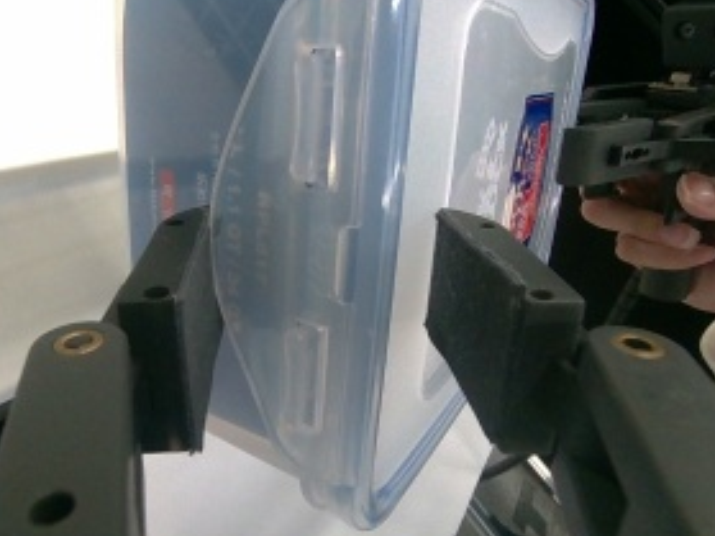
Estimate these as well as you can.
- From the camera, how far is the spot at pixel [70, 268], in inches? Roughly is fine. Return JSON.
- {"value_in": 13}
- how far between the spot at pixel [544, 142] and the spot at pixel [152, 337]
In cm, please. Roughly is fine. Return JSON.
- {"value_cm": 20}
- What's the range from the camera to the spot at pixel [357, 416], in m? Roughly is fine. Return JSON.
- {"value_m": 0.12}
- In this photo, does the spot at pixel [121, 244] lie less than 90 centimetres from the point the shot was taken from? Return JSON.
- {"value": true}
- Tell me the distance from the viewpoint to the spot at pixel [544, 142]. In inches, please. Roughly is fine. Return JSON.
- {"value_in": 9}
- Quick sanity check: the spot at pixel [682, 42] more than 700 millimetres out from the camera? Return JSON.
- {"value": false}
